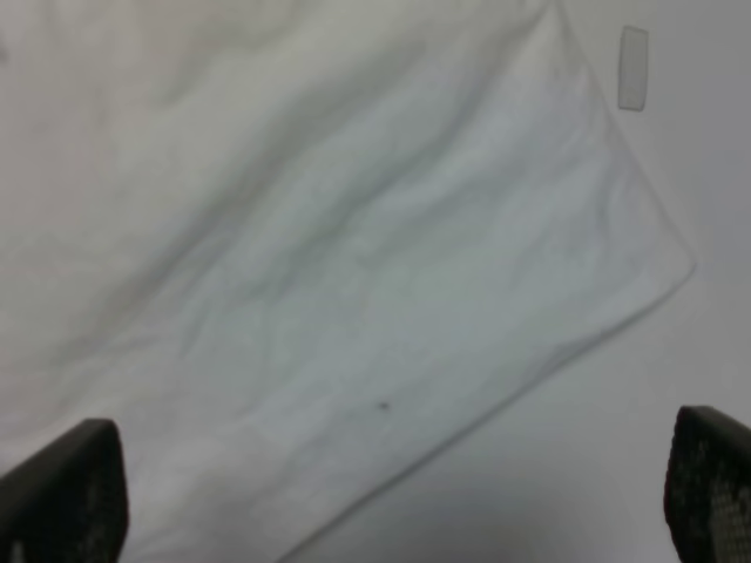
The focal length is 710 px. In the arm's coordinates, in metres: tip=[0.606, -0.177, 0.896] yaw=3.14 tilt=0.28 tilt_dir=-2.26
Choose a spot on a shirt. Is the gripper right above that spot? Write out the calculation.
Shirt: at (330, 259)
Going straight down, the gripper lands at: (300, 291)
Error right in the image ≈ 0.011 m
Error up in the image ≈ 0.012 m
Image right, in the arm's axes = (cos(yaw), sin(yaw)) = (cos(3.14), sin(3.14)) = (-1.000, 0.002)
Image up, in the arm's axes = (-sin(yaw), cos(yaw)) = (-0.002, -1.000)
Move = error right · image right + error up · image up = 0.011 · (-1.000, 0.002) + 0.012 · (-0.002, -1.000) = (-0.011, -0.012) m
Goal = tip + move = (0.606, -0.177) + (-0.011, -0.012) = (0.595, -0.189) m
Length of the move = √((-0.011)² + (-0.012)²) = 0.016 m
Lined up (within 0.02 m)? 0.016 < 0.02, so yes
